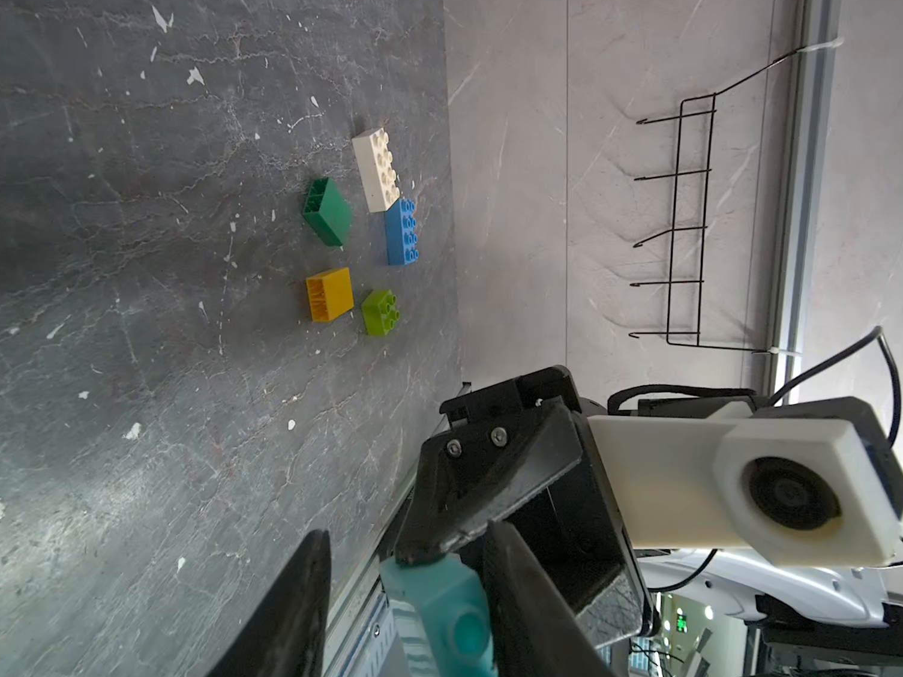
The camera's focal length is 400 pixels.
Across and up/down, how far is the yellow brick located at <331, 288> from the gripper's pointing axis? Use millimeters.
Left: 57 mm, down: 25 mm
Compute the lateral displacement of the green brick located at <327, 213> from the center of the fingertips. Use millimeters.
Left: 59 mm
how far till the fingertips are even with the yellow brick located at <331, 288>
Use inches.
8.7 in
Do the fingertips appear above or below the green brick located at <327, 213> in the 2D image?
Below
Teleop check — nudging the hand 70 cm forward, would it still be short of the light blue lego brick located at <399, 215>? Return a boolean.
False
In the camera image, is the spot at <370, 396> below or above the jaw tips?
Above
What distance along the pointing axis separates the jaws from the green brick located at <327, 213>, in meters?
0.237 m
